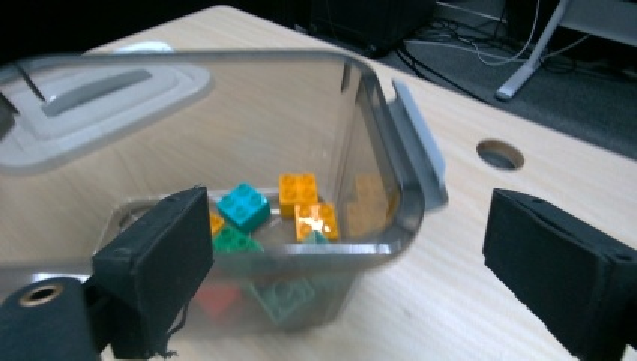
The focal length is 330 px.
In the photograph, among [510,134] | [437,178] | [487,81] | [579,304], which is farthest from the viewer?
[487,81]

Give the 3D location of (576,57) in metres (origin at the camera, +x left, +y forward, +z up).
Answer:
(-1.424, 1.786, 0.673)

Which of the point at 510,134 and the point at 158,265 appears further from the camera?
the point at 510,134

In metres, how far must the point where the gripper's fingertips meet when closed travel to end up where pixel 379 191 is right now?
0.063

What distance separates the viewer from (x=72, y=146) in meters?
0.242

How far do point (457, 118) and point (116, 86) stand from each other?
355 millimetres

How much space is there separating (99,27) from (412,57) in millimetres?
1484

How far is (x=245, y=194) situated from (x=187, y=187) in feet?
0.215

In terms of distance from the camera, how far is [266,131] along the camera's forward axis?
26.4 cm

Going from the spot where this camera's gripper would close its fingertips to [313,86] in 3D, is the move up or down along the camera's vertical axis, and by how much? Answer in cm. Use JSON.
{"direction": "up", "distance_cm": 7.5}

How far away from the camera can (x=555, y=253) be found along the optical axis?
0.068 m

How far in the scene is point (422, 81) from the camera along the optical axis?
1.476 feet

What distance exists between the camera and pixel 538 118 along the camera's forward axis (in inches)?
57.60

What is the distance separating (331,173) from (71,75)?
0.200 meters

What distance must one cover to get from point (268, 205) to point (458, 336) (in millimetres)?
172

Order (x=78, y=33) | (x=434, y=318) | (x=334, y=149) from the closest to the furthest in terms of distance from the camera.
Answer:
(x=434, y=318) → (x=334, y=149) → (x=78, y=33)

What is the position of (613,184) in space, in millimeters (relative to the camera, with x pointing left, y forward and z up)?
(-302, 330, -4)

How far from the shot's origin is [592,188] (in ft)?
1.067

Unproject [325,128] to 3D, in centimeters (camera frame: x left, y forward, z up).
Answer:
(-0.6, 26.1, 4.1)

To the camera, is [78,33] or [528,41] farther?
[528,41]

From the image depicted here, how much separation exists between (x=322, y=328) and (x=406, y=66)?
1711 millimetres

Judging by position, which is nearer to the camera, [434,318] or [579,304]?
[579,304]

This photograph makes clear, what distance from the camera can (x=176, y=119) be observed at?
0.823ft

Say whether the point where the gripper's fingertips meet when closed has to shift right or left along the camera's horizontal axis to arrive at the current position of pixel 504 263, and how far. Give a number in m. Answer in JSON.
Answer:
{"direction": "right", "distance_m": 0.040}

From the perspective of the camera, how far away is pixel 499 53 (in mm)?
1844

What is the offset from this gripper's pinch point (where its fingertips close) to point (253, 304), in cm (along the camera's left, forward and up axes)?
(4.5, 6.9, -6.3)

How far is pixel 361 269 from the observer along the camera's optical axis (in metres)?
0.122
